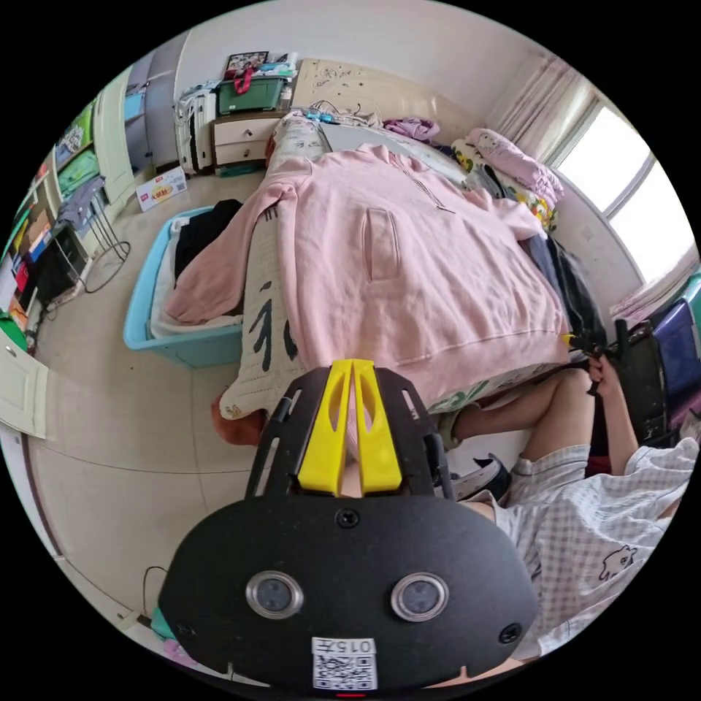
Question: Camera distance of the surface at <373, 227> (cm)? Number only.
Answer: 28.0

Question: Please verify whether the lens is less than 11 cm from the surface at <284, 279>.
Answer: no

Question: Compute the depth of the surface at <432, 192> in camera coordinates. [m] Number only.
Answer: 0.457

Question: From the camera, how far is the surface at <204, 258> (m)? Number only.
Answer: 0.399

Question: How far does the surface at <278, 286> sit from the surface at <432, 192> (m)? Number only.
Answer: 0.562

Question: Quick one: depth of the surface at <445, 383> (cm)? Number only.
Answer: 25.9

